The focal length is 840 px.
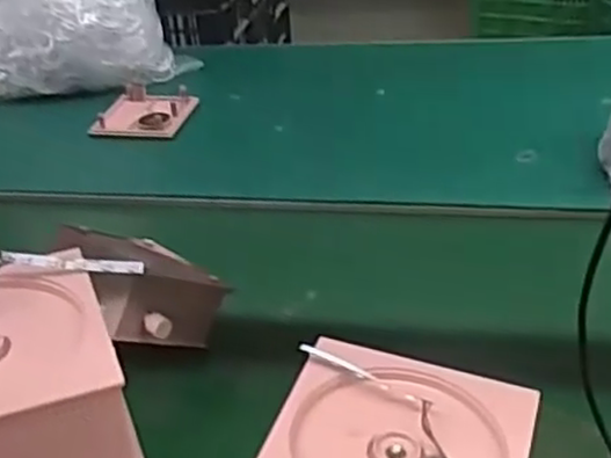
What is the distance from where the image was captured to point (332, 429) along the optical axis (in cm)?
36.8

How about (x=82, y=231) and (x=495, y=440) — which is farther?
(x=82, y=231)

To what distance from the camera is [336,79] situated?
104.0 cm

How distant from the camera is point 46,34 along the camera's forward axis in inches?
40.68

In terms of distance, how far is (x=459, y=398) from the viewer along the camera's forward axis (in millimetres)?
374

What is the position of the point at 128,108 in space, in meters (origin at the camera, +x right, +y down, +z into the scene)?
(-0.218, -0.149, 1.015)

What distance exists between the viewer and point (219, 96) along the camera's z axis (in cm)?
102.7

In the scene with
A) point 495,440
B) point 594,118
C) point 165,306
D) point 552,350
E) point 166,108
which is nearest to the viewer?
point 495,440

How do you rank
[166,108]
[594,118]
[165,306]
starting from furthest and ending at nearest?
[166,108], [594,118], [165,306]

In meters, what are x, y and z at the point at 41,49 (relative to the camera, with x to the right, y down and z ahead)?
(-0.336, -0.229, 1.039)

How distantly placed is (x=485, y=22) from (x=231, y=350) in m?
2.061

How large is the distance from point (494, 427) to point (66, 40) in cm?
84.0

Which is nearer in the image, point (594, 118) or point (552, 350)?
point (552, 350)

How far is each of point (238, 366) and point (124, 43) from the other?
0.556 meters

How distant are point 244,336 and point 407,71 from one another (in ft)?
1.618

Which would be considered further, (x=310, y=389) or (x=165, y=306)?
(x=165, y=306)

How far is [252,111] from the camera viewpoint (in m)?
0.989

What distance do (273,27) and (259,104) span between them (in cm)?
50.2

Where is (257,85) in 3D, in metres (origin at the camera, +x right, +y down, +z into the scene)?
(-0.060, -0.180, 1.041)

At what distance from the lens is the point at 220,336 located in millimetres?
674

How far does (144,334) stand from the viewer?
2.044 feet

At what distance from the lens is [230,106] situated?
1.005 m

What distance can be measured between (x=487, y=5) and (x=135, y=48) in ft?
5.480
